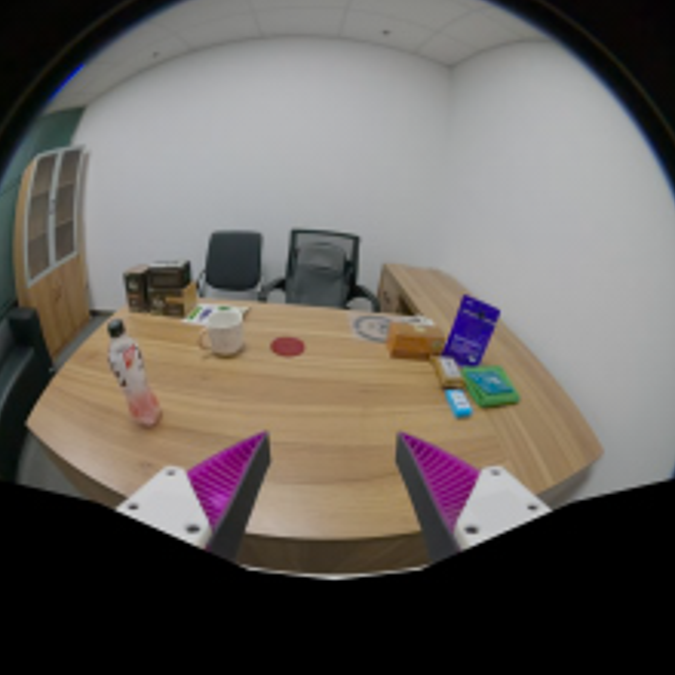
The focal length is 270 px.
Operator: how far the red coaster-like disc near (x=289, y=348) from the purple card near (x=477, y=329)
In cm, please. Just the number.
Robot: 51.8
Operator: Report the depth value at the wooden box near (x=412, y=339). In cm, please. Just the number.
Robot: 69.0
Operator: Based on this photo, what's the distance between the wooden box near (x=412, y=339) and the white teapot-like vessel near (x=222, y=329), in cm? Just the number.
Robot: 47.4
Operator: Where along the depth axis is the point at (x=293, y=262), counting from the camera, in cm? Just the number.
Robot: 147.2
